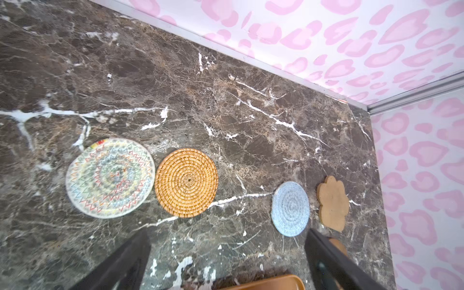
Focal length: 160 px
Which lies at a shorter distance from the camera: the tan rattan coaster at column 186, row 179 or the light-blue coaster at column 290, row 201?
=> the tan rattan coaster
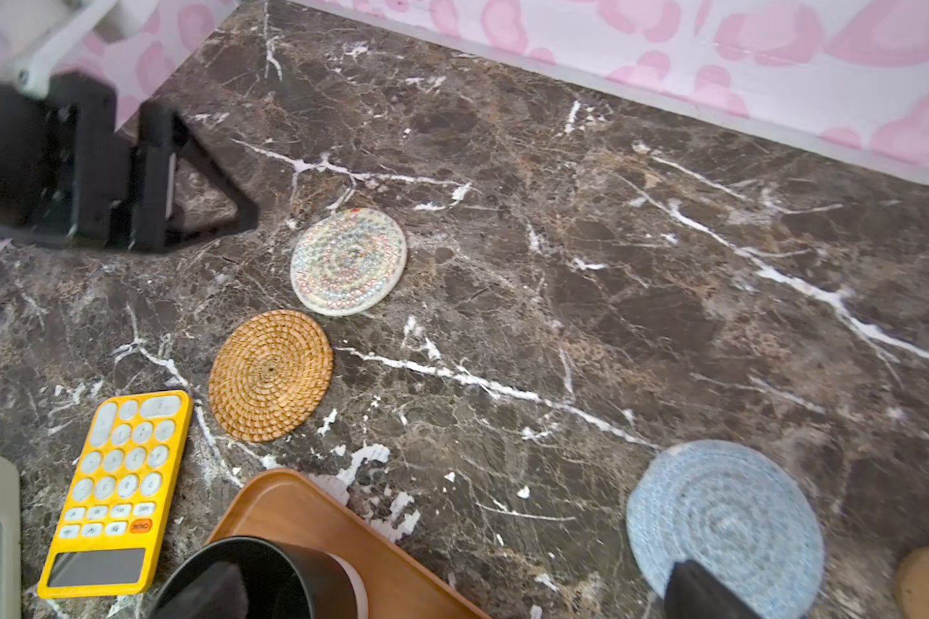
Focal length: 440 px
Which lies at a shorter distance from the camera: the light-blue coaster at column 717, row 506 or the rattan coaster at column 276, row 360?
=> the light-blue coaster
